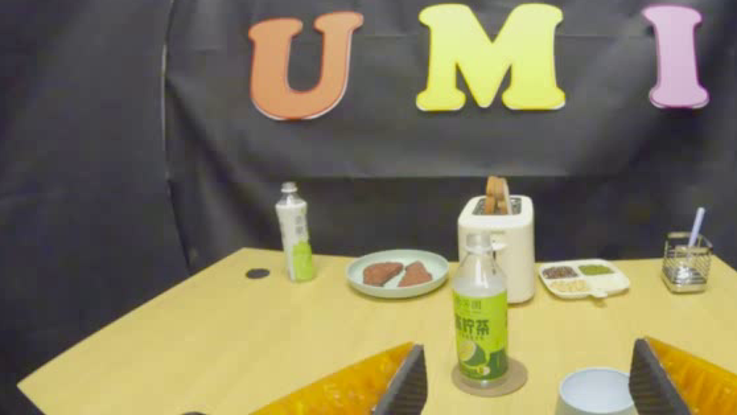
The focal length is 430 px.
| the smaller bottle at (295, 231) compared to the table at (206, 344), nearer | table |
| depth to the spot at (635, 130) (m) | 0.808 |
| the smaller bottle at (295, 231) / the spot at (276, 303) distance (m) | 0.165 |
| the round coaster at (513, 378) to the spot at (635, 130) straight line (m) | 0.722 |
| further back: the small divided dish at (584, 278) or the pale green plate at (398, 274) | pale green plate |
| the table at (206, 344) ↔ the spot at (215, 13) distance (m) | 0.962 |
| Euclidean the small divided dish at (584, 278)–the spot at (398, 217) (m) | 0.467 |
